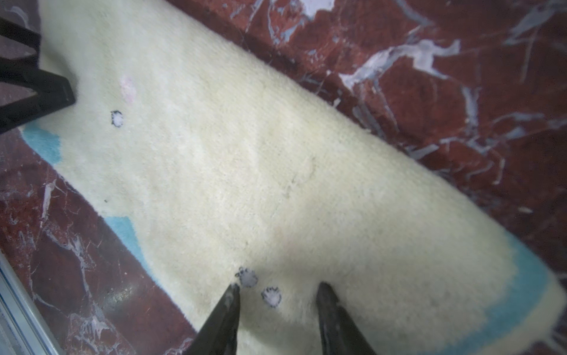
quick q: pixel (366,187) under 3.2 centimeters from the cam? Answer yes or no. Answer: No
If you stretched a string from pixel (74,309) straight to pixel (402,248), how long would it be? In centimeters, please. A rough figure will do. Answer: ~27 centimeters
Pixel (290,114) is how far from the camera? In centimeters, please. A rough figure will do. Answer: ~8 centimeters
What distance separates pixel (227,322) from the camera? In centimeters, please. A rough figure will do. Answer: ~7 centimeters
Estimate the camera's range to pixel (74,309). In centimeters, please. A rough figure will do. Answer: ~18 centimeters
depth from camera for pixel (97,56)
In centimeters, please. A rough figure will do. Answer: ~11 centimeters
